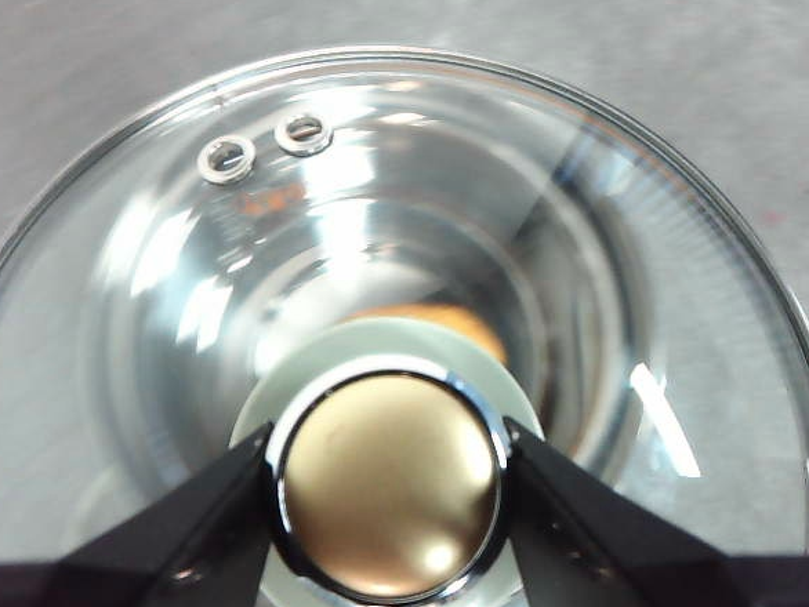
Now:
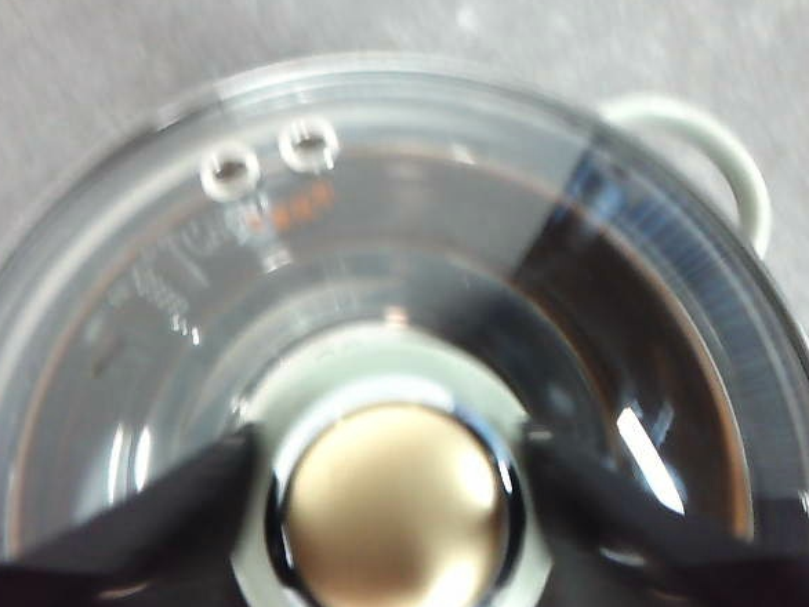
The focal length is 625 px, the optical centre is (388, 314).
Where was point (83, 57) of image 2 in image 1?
[153, 73]
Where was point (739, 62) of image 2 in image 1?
[647, 78]
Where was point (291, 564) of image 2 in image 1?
on the gripper
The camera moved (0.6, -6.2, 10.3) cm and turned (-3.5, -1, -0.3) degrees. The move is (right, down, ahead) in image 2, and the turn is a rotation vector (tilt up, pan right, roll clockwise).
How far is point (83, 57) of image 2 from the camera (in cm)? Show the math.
Same point in image 1: (153, 73)
Lens distortion: small
With the camera's turn undone = (153, 73) rotated by (3.5, 1, 0.3) degrees = (161, 29)
Shift in x = 161 - 83 = 78 px
Pixels from centre = 161 - 388 = -227 px
Depth = (focal length * move right - pixels from centre * move ahead) / shift = (625 * 0.6 - (-227) * 10.3) / 78 = (375 - (-2338.1)) / 78 = 2713.1 / 78 = 34.8 cm
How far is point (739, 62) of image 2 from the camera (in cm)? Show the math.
Same point in image 1: (647, 78)
Lens distortion: small
With the camera's turn undone = (647, 78) rotated by (3.5, 1, 0.3) degrees = (668, 33)
Shift in x = 668 - 739 = -71 px
Pixels from centre = 668 - 388 = 280 px
Depth = (focal length * move right - pixels from centre * move ahead) / shift = (625 * 0.6 - 280 * 10.3) / (-71) = (375 - 2884) / (-71) = -2509 / (-71) = 35.3 cm
